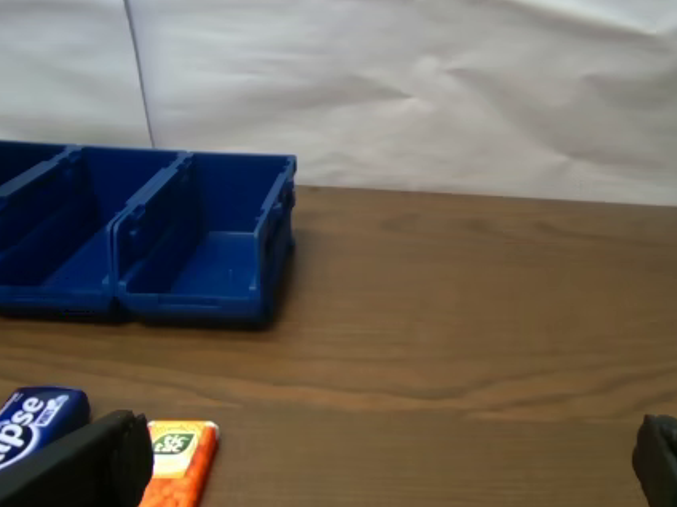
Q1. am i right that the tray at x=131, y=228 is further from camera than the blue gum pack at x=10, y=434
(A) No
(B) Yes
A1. B

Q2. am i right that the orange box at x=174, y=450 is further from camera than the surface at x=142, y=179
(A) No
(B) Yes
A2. A

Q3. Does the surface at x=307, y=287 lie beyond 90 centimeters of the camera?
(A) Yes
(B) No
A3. B

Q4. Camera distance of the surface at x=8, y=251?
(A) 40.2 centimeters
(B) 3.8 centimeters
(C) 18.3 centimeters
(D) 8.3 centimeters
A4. A

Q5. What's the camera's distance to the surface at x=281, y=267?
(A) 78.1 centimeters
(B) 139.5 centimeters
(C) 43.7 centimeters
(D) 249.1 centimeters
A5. C

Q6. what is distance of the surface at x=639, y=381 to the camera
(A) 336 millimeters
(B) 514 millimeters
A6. A

